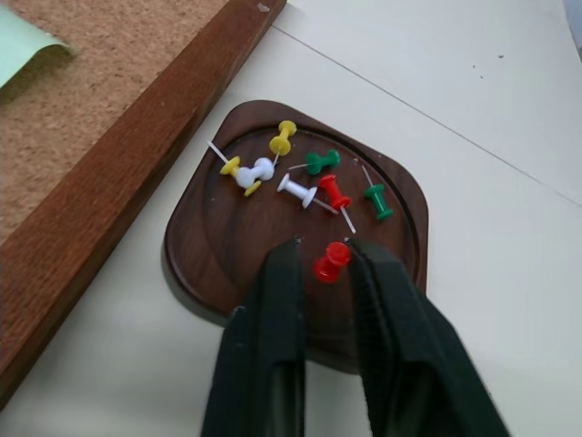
Question: I'd like the distance from the camera to the spot at pixel <238, 266>. Give it in inches. Round it. Don't use digits.
Answer: four inches

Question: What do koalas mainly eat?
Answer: Eucalyptus leaves

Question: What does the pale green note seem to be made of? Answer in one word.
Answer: Paper

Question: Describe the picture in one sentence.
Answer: A dark gripper reaches over a brown tray holding red, green, white and yellow pushpins, next to a wood-framed cork board on a white surface.

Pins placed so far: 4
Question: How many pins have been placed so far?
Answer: 4 pins

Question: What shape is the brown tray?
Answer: The tray is a square with rounded corners.

Question: How far does the spot at pixel <310, 44> lie from the point of view of this shot, in inches? Round it. Don't use digits.
Answer: seven inches

